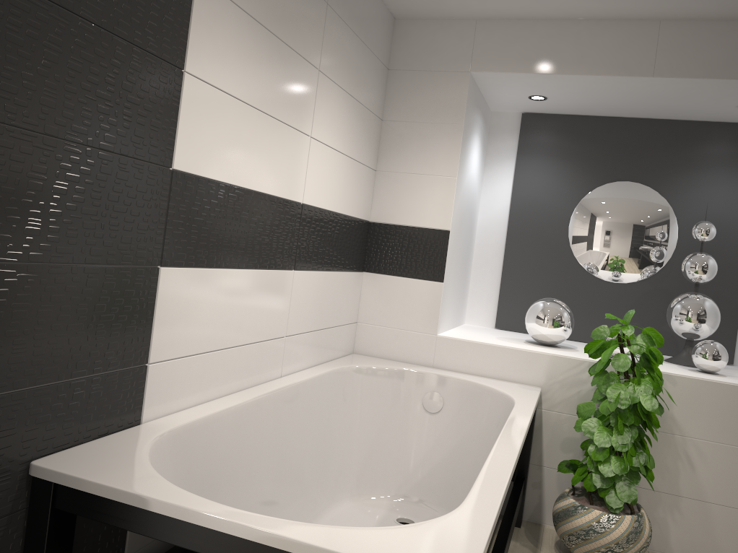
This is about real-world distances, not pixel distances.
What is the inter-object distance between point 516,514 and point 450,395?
64 centimetres

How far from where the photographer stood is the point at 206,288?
2057 millimetres

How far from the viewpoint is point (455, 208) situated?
3419mm

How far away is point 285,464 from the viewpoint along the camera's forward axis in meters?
2.55

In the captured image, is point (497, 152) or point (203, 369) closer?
point (203, 369)

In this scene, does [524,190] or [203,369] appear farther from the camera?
[524,190]

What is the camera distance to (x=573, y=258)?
3953 millimetres

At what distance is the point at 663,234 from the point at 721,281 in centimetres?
41

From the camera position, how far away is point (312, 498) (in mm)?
2805

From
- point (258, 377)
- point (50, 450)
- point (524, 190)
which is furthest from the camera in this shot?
point (524, 190)

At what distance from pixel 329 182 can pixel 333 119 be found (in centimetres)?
28

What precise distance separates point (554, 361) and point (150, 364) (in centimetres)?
206

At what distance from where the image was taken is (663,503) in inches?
120

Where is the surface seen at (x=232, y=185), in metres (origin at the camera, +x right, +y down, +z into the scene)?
(-0.45, -0.30, 2.13)

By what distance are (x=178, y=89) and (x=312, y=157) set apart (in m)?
0.95

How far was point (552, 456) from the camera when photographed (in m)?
3.21

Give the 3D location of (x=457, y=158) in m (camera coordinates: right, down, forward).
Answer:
(0.47, -0.62, 3.36)

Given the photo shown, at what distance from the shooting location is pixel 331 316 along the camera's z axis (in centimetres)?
314

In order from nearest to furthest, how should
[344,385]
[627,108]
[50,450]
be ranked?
[50,450]
[344,385]
[627,108]

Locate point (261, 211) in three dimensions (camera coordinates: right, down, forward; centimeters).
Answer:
(-39, -24, 234)

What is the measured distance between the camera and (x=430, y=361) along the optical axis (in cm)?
340

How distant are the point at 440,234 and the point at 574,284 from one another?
1.09m

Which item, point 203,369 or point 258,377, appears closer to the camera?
point 203,369
